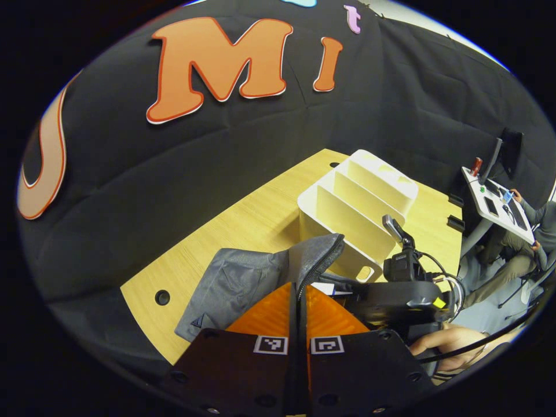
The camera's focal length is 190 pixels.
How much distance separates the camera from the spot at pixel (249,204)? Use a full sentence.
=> The spot at pixel (249,204) appears at a camera distance of 646 mm.
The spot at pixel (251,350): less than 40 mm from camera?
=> No.
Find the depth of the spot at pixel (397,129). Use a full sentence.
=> The spot at pixel (397,129) appears at a camera distance of 928 mm.
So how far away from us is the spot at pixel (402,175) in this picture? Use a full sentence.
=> Relative to the camera, the spot at pixel (402,175) sits at a depth of 488 mm.
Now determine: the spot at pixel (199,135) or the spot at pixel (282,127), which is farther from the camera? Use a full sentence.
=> Given the spot at pixel (199,135) and the spot at pixel (282,127), the farther one from the lens is the spot at pixel (282,127).
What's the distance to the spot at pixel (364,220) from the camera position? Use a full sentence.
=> The spot at pixel (364,220) is at a depth of 357 mm.
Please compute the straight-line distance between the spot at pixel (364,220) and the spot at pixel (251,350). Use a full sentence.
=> A string stretched from the spot at pixel (364,220) to the spot at pixel (251,350) would measure 361 mm.
